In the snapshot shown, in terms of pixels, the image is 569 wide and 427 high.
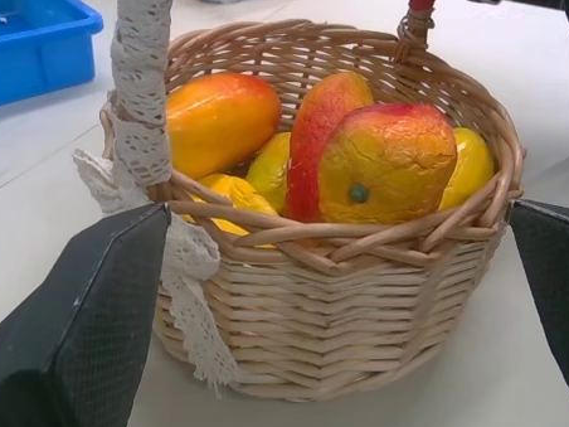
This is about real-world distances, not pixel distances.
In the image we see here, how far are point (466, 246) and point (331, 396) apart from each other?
0.297 ft

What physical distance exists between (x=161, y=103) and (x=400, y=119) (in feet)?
0.275

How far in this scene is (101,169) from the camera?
17.7cm

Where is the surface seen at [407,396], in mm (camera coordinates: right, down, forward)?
(58, 86, 239)

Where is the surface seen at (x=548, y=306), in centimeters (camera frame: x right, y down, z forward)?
(4.7, 1.6, 8.8)

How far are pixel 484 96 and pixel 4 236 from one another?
0.973ft

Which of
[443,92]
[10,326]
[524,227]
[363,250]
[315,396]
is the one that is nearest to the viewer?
[10,326]

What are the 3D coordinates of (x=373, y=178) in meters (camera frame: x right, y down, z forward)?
(0.031, -0.012, 0.171)

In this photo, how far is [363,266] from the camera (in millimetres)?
171

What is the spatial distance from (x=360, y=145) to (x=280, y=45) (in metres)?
0.160

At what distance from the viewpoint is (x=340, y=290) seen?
0.177 metres

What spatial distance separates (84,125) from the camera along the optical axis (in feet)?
1.346

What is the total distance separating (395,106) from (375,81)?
133mm

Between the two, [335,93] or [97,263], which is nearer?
[97,263]

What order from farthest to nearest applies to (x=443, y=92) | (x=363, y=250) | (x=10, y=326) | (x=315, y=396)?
(x=443, y=92) → (x=315, y=396) → (x=363, y=250) → (x=10, y=326)

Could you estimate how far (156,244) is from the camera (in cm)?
9.5

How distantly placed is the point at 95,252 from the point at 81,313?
1.2 centimetres

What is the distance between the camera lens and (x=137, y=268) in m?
0.083

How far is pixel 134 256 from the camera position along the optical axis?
8.2 cm

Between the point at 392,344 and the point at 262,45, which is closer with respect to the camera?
the point at 392,344

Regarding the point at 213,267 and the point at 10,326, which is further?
the point at 213,267

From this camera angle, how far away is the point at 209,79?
27.5 cm

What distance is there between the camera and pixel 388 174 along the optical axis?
0.169 m
